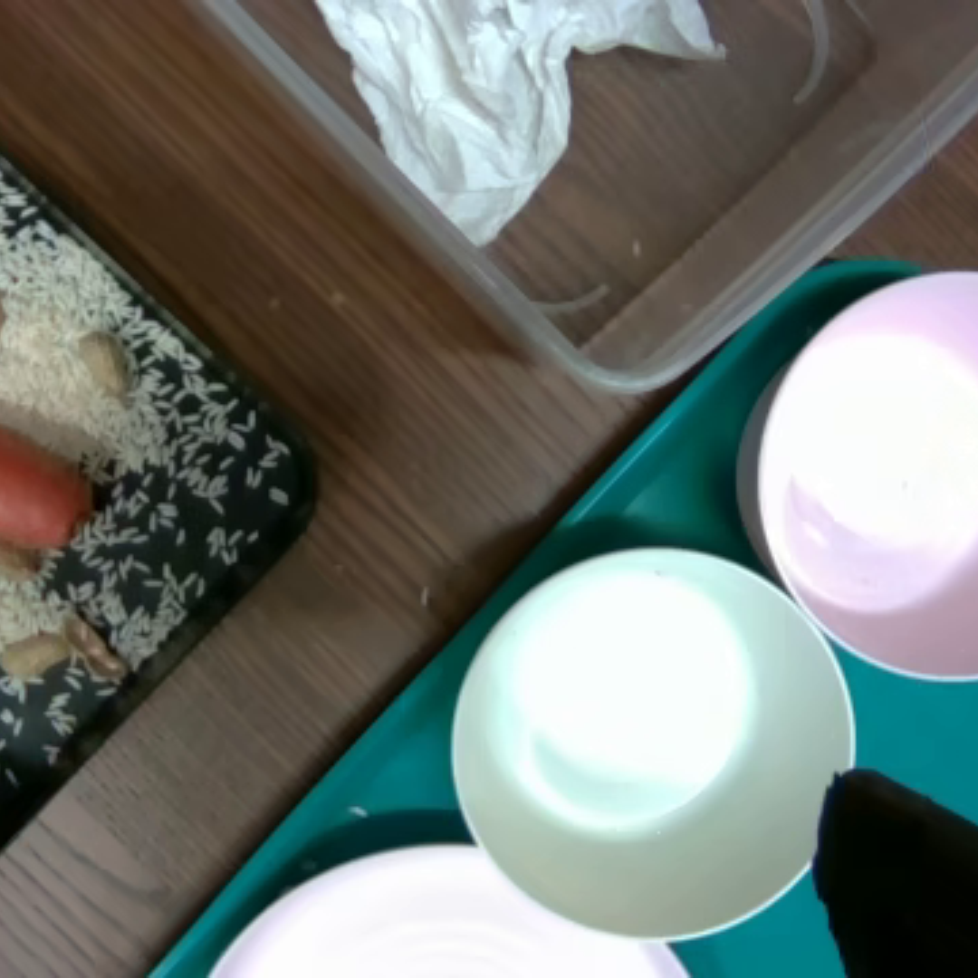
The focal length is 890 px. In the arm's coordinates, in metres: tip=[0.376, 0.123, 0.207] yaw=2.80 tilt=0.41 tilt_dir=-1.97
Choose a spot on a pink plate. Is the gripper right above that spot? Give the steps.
Pink plate: pixel (408, 914)
Where the gripper would land: (383, 559)
Gap right in the picture: about 0.010 m
Gap up in the picture: about -0.123 m
Picture right, in the arm's axes = (cos(yaw), sin(yaw)) = (cos(2.80), sin(2.80)) = (-0.942, 0.335)
Picture up, in the arm's axes = (-sin(yaw), cos(yaw)) = (-0.335, -0.942)
Move = gap right * picture right + gap up * picture up = 0.010 * (-0.942, 0.335) + (-0.123) * (-0.335, -0.942) = (0.032, 0.119) m
New position = tip + move = (0.376, 0.123) + (0.032, 0.119) = (0.408, 0.242) m
Length of the move = sqrt(0.032^2 + 0.119^2) = 0.123 m
Lined up (within 0.02 m)? 0.123 >= 0.02, so no
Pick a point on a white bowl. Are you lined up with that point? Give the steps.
White bowl: pixel (656, 748)
Where the gripper would land: (383, 559)
Gap right in the picture: about 0.092 m
Gap up in the picture: about -0.062 m
Picture right, in the arm's axes = (cos(yaw), sin(yaw)) = (cos(2.80), sin(2.80)) = (-0.942, 0.335)
Picture up, in the arm's axes = (-sin(yaw), cos(yaw)) = (-0.335, -0.942)
Move = gap right * picture right + gap up * picture up = 0.092 * (-0.942, 0.335) + (-0.062) * (-0.335, -0.942) = (-0.066, 0.089) m
New position = tip + move = (0.376, 0.123) + (-0.066, 0.089) = (0.310, 0.212) m
Length of the move = sqrt((-0.066)^2 + 0.089^2) = 0.111 m
Lined up (within 0.02 m)? 0.111 >= 0.02, so no
